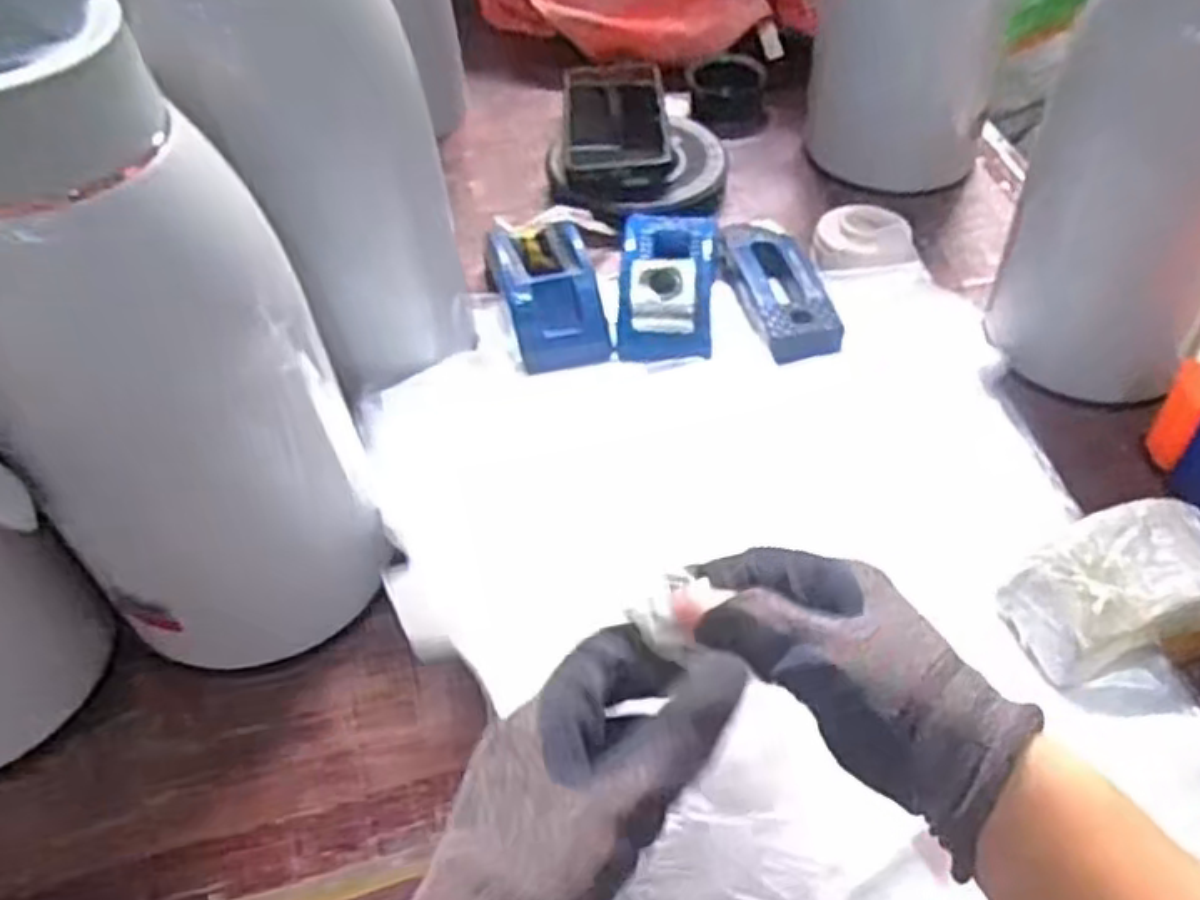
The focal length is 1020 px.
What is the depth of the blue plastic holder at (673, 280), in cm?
66.1
